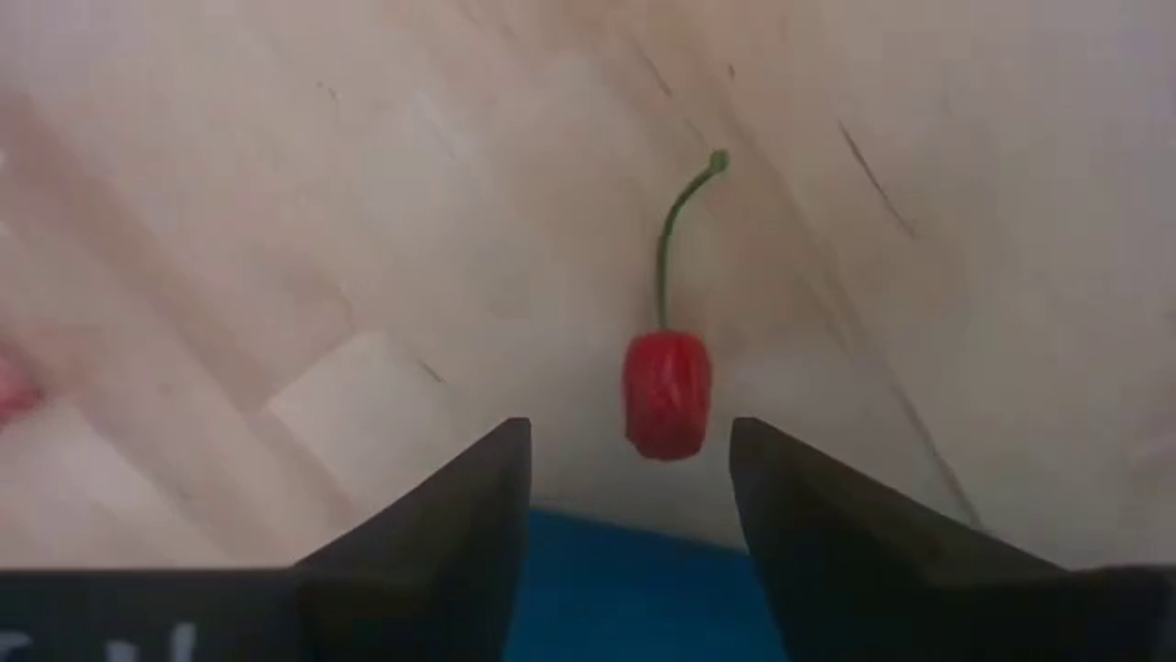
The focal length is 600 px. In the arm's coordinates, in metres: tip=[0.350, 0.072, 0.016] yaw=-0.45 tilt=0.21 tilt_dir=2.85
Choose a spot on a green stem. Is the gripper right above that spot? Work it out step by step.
Green stem: at (662, 276)
Where the gripper would land: (643, 425)
Gap right in the image ~ 0.001 m
Gap up in the image ~ 0.023 m
Image right, in the arm's axes = (cos(yaw), sin(yaw)) = (cos(-0.45), sin(-0.45)) = (0.900, -0.435)
Image up, in the arm's axes = (-sin(yaw), cos(yaw)) = (0.435, 0.900)
Move = gap right * image right + gap up * image up = 0.001 * (0.900, -0.435) + 0.023 * (0.435, 0.900) = (0.011, 0.020) m
Goal = tip + move = (0.350, 0.072) + (0.011, 0.020) = (0.361, 0.092) m
Distance to move = sqrt(0.011**2 + 0.020**2) = 0.023 m
Lined up (within 0.02 m)? 0.023 >= 0.02, so no
